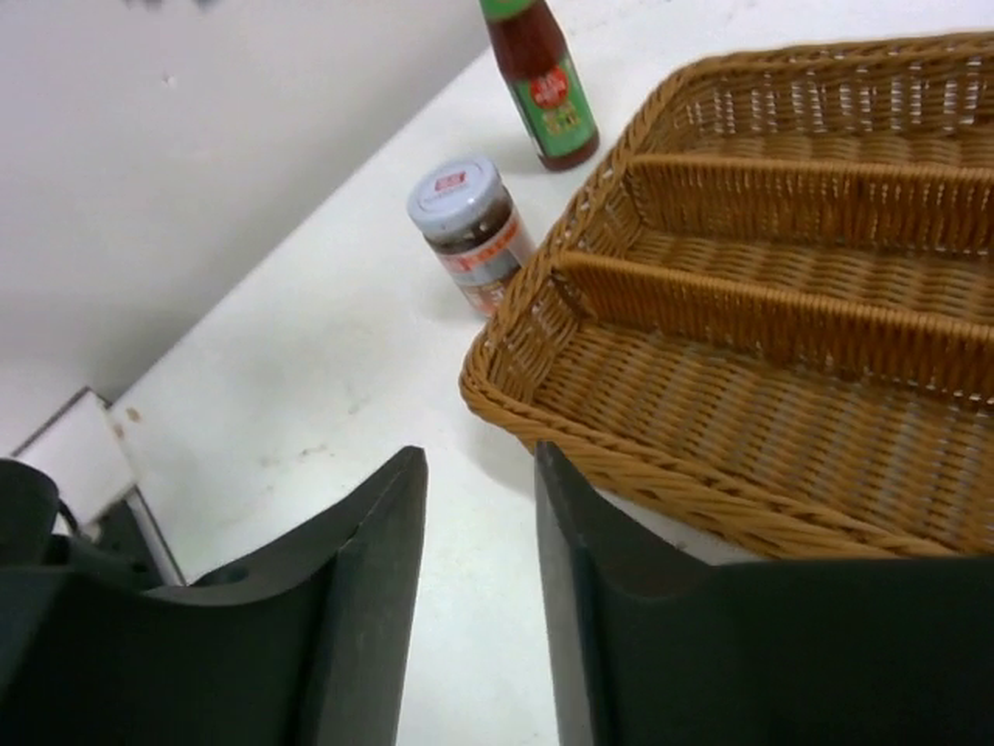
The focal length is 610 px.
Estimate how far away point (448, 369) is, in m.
0.423
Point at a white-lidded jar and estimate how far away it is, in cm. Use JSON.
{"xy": [463, 210], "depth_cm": 36.3}
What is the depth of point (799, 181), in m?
0.317
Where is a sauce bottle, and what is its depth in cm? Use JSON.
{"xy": [525, 34], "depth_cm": 42.4}
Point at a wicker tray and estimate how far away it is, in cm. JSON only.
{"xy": [809, 454], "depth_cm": 27.7}
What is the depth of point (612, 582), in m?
0.064
